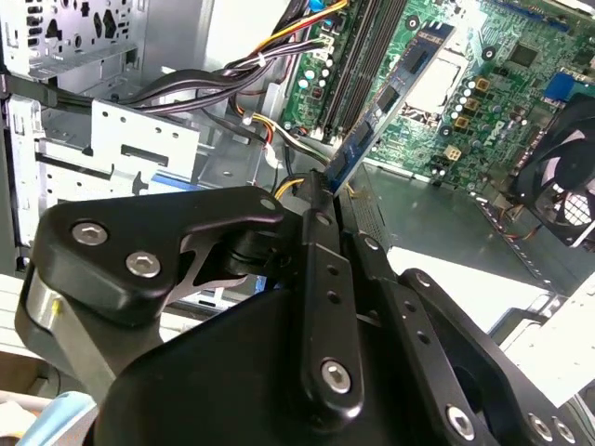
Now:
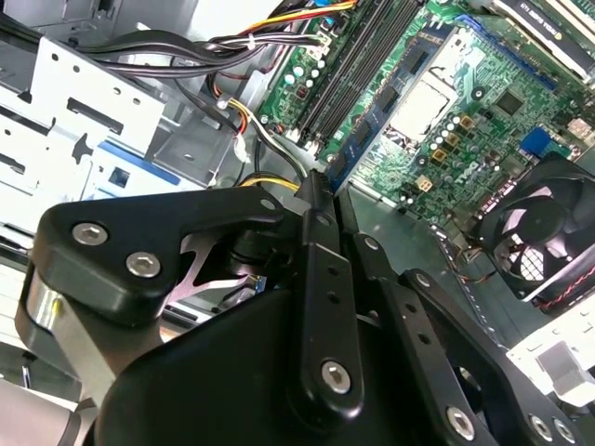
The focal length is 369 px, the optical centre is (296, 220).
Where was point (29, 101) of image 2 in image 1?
[91, 155]
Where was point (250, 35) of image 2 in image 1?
[259, 54]
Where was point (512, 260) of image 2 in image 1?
[557, 210]
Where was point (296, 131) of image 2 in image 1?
[318, 130]
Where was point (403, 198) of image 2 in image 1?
[434, 171]
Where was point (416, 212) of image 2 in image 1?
[451, 182]
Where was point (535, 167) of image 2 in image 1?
[561, 113]
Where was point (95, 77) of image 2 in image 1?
[138, 123]
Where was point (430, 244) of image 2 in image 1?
[472, 211]
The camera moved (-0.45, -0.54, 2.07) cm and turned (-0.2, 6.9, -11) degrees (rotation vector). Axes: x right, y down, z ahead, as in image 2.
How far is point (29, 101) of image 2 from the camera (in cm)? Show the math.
In image 1: (91, 155)
Lens distortion: small
With the camera's turn undone = (91, 155) rotated by (0.2, -6.9, 11) degrees = (47, 103)
Shift in x = 47 − 29 = 18 px
Pixels from centre = 47 − 296 = -249 px
Depth = (focal length × move right − pixels from centre × move ahead) / shift = (369 × (-0.45) − (-249) × 2.07) / 18 = (-166.05 − (-515.43)) / 18 = 349.38 / 18 = 19.4 cm
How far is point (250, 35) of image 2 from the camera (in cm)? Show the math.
In image 1: (259, 54)
Lens distortion: small
With the camera's turn undone = (259, 54) rotated by (0.2, -6.9, 11) degrees = (247, 42)
Shift in y = 42 − 35 = 7 px, too small to triangulate
Depth ≈ 24.6 cm
